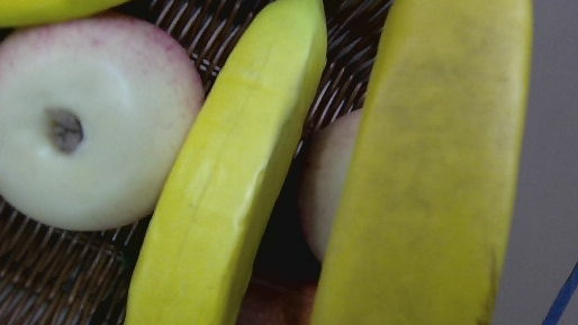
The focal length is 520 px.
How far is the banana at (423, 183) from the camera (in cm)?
11.0
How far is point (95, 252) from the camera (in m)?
0.247
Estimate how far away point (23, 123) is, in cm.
16.3
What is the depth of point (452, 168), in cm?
10.8
